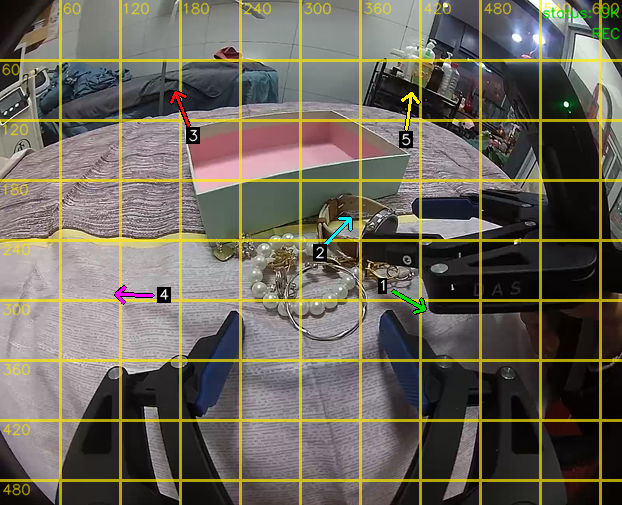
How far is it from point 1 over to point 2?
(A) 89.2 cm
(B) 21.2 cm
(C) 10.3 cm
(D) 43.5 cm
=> C
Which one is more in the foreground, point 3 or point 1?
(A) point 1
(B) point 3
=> A
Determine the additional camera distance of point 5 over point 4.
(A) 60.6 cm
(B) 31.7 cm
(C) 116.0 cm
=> A
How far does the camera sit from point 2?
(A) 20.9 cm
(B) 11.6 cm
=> A
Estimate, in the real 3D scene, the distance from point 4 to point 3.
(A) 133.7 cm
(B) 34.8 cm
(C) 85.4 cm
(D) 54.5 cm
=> C
